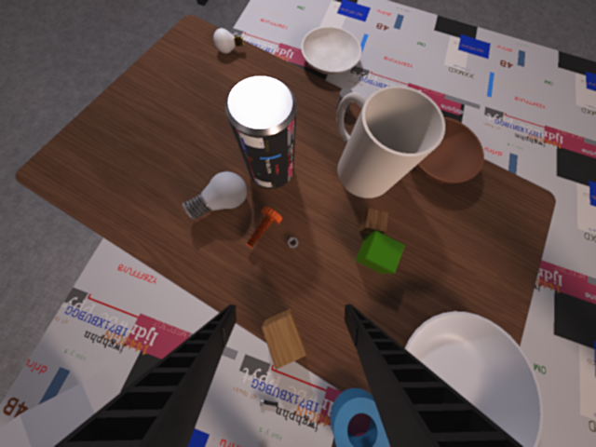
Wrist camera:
Depth of the bulb at (x=218, y=195) from the viewer? [cm]
=> 24.6 centimetres
Depth of the nut at (x=292, y=238) from the viewer? [cm]
=> 27.2 centimetres
Depth of the bolt at (x=264, y=225) from the viewer? [cm]
=> 26.3 centimetres
Depth of the block at (x=283, y=339) from the viewer? [cm]
=> 21.1 centimetres
Depth of point (x=2, y=37) from the viewer? [cm]
=> 148.4 centimetres
Depth of point (x=497, y=346) from the viewer? [cm]
=> 23.8 centimetres
What's the 3D distance the bulb at (x=218, y=195) to point (x=324, y=327)? [cm]
=> 20.8 centimetres
